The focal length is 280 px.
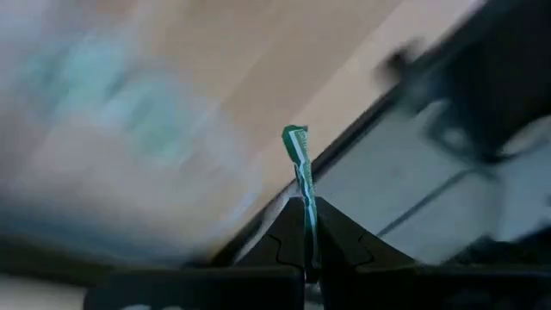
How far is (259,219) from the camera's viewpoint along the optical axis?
246 millimetres

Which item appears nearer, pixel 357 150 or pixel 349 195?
pixel 357 150

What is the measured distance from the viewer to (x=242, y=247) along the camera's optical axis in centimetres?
25.3

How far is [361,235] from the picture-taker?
7.3 cm

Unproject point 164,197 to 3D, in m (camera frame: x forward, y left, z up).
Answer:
(0.200, 0.082, -0.028)

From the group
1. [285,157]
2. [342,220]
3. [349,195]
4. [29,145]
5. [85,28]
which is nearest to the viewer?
[342,220]

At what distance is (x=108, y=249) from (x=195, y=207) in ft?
0.252

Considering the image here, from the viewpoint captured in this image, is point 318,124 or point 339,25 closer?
point 339,25

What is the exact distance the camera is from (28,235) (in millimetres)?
188

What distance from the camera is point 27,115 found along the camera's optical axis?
14.6cm

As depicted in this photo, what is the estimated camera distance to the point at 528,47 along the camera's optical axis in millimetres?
197

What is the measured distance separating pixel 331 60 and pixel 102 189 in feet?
0.562

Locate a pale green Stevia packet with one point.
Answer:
(299, 164)

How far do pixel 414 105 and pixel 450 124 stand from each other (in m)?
0.048

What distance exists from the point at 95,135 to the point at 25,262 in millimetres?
121

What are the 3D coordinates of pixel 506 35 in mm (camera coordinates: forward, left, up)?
(188, -156, 83)

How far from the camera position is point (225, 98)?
0.553 ft

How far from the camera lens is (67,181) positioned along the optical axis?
174 millimetres
